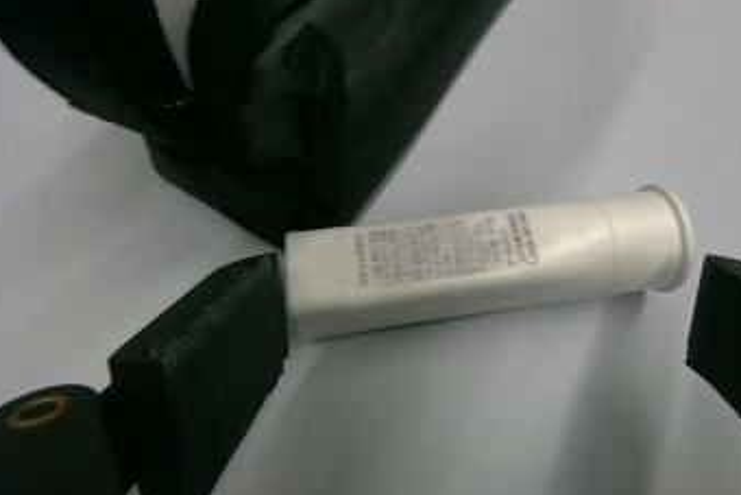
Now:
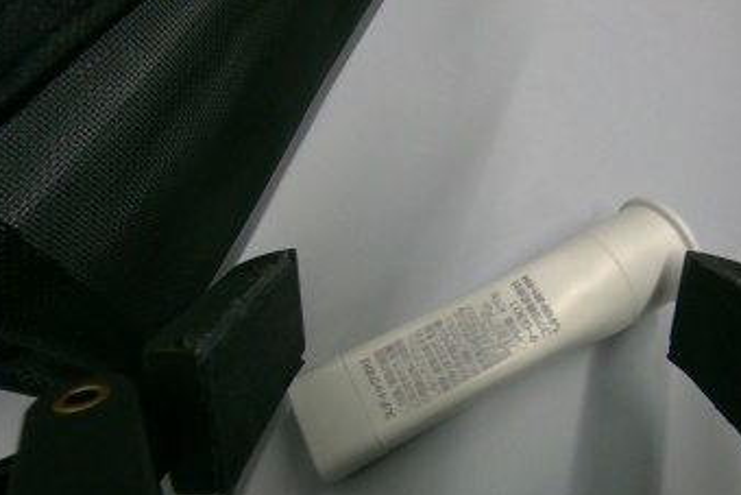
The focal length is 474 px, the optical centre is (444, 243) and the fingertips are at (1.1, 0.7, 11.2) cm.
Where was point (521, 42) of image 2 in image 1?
[644, 36]
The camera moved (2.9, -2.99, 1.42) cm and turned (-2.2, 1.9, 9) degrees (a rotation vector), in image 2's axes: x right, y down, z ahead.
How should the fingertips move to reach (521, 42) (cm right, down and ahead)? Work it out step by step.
In image 1: (644, 36)
Lens distortion: small
With the camera's turn undone = (644, 36) rotated by (2.2, -1.9, -9) degrees = (593, -11)
Disparity in x = 593 - 521 = 72 px
Pixels from centre = 593 - 444 = 149 px
Depth = (focal length × move right - pixels from centre × move ahead) / disparity = (474 × 2.9 - 149 × 1.42) / 72 = (1374.6 - 211.58) / 72 = 1163.02 / 72 = 16.2 cm
Right of the camera = (x - centre x) × depth / focal length = (521 - 444) × 16.2 / 474 = 2.6 cm
Down from the camera = (y - centre y) × depth / focal length = (42 - 243) × 16.2 / 474 = -6.9 cm
Offset = (right, down, depth) - fingertips = (2.6, -6.9, 16.2) - (1.1, 0.7, 11.2) = (1.5, -7.6, 5.0) cm
Between the fingers? no
